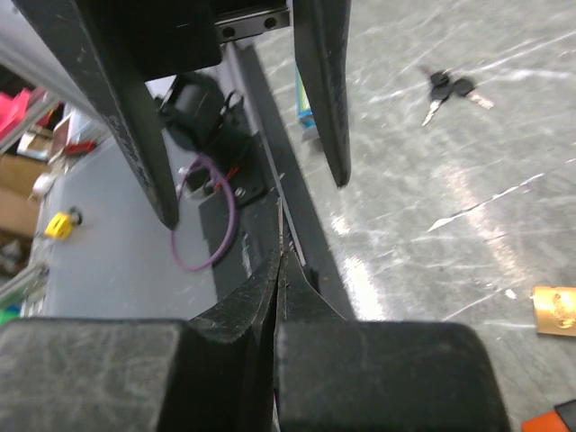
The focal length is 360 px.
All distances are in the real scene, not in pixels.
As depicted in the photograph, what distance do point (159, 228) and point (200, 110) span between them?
0.223 meters

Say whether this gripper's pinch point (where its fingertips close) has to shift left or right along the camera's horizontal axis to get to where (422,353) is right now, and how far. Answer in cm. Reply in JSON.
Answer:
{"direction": "right", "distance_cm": 1.7}

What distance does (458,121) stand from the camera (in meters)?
0.383

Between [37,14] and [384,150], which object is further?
[384,150]

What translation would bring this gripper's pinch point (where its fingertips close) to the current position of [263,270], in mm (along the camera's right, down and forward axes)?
(-5, 0, -30)

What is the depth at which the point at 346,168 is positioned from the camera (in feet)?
0.452

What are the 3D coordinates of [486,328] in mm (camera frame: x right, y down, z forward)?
(160, 96, 293)

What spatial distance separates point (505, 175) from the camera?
0.336 meters

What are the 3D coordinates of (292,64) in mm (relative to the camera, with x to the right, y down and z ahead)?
(-3, -243, 573)

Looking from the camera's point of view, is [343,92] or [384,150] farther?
[384,150]

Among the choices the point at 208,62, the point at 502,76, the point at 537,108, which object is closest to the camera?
the point at 208,62

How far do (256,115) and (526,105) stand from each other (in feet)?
1.212

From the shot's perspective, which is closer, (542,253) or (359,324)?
(359,324)

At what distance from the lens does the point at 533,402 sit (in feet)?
0.850

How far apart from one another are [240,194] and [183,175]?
0.143 metres

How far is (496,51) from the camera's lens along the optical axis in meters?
0.396

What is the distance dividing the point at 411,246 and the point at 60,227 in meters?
0.660

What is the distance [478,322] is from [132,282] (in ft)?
1.550

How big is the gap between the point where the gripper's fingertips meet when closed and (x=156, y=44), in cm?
10.6

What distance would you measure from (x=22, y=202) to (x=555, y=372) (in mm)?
2512

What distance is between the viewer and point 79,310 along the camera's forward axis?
1.908ft

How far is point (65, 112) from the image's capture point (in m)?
1.007

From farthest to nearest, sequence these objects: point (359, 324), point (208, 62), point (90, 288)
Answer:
point (90, 288) > point (208, 62) > point (359, 324)

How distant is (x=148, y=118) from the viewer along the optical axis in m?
0.135

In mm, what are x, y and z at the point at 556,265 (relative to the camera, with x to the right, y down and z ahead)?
(215, 42, 286)

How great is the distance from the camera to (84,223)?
69.0 cm

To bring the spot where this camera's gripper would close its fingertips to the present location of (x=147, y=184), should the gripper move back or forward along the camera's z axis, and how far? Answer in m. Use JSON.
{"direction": "back", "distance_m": 0.023}
